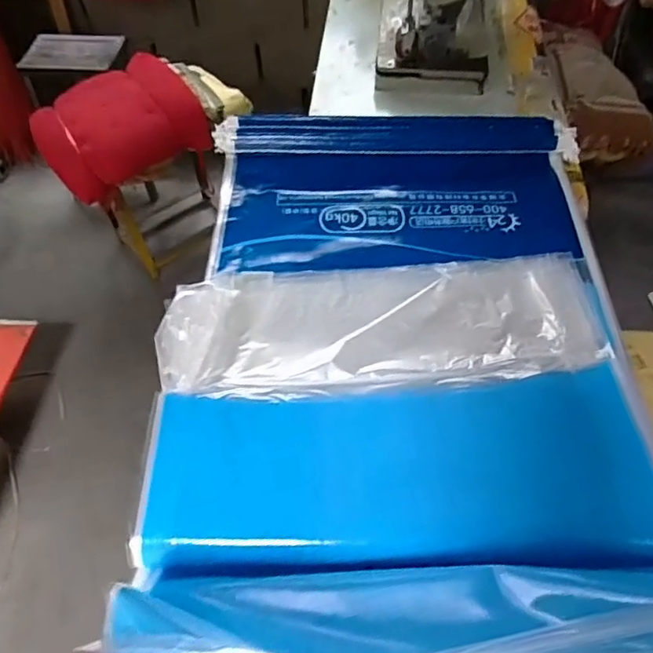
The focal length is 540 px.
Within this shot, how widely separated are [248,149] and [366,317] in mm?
405

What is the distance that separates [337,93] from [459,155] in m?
0.415

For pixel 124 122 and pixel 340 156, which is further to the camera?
pixel 124 122

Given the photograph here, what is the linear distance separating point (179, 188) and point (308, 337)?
1.547m

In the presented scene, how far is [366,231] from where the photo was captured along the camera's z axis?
2.923ft

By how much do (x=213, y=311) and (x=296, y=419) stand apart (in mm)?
204

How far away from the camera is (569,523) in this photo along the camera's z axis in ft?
1.879

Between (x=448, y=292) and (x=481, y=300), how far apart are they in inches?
1.98

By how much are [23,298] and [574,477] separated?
2032 mm

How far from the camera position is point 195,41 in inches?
83.83

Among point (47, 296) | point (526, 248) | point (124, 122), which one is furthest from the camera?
point (47, 296)

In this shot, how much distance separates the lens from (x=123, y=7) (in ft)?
6.709

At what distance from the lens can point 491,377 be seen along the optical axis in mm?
705

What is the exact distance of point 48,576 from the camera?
136.9cm

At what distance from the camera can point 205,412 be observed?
67.9 cm

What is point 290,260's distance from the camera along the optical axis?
0.861 metres

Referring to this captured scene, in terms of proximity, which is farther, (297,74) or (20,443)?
(297,74)

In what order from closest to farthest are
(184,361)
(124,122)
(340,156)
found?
(184,361) → (340,156) → (124,122)

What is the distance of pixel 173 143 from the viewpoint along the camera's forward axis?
4.943 feet

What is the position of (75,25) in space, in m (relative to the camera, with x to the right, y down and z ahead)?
(-0.954, -1.145, 2.039)

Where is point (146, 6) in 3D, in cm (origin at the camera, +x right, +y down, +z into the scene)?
(-68.4, -121.5, 203.6)

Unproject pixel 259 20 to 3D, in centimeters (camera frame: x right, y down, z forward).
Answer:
(-26.2, -119.3, 209.1)

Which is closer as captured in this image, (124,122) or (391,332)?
(391,332)
